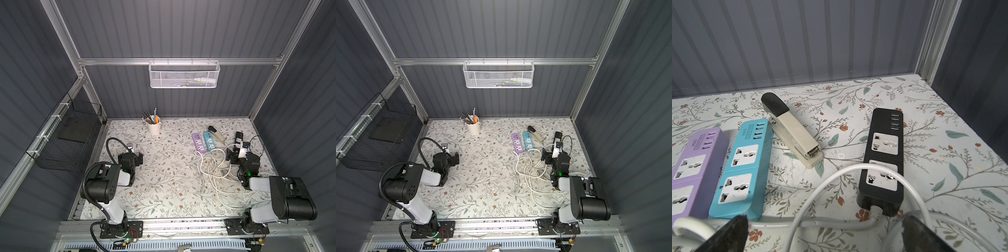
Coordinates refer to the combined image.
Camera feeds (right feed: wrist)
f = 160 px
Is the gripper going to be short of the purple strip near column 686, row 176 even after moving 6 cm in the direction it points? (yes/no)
Yes.
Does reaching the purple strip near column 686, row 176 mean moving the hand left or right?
Left.
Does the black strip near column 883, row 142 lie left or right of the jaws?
Right.
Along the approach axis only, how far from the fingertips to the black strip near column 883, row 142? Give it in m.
0.136 m.
